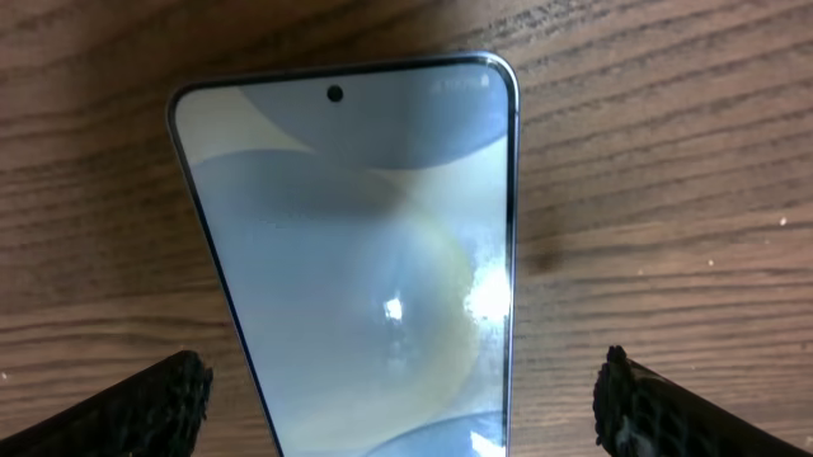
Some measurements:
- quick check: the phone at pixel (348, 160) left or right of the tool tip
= left
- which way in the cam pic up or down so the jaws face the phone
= up
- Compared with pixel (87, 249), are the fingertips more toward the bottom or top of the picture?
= bottom
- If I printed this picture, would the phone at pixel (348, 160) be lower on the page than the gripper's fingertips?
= no
